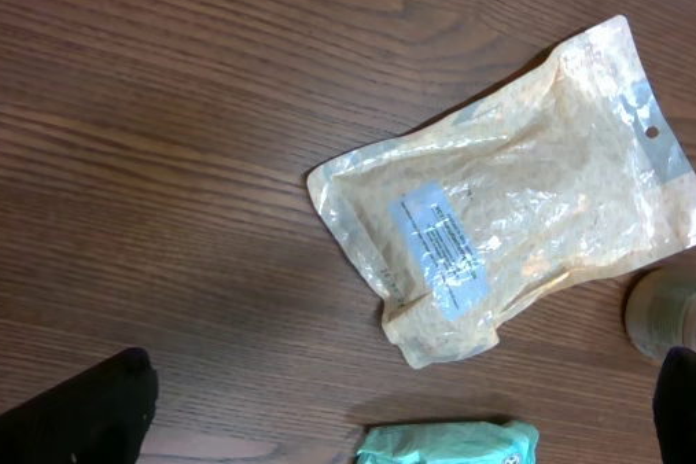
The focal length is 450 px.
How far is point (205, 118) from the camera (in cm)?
25.4
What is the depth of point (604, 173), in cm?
27.7
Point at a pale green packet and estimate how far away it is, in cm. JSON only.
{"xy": [445, 442], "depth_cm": 27.2}
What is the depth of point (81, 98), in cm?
23.9
